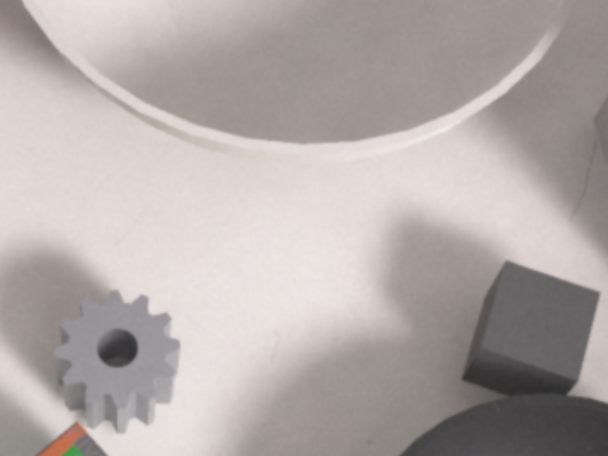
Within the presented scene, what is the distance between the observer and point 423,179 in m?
0.47

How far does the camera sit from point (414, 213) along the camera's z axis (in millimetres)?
466

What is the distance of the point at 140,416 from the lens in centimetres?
42.5

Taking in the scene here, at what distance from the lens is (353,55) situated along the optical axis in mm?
482

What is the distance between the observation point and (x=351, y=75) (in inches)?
18.81

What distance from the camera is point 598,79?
49.2 centimetres

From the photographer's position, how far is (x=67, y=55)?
0.41 m

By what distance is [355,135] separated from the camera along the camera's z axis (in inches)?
17.74
